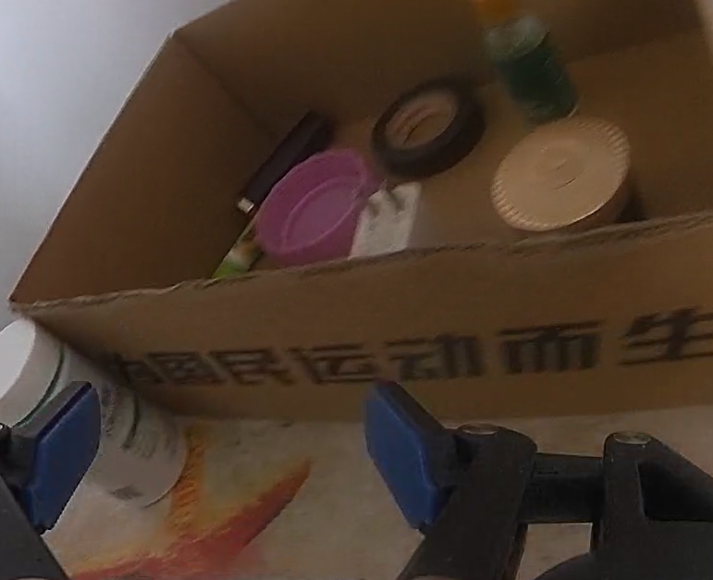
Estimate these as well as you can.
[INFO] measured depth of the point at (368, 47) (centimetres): 37.7
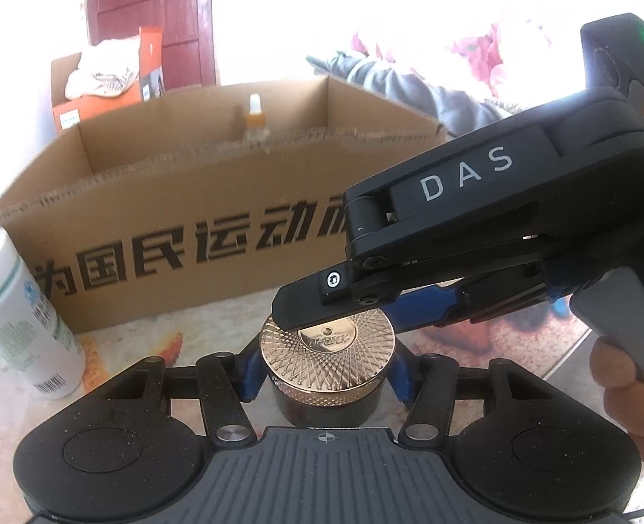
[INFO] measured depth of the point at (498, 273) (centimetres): 12.5
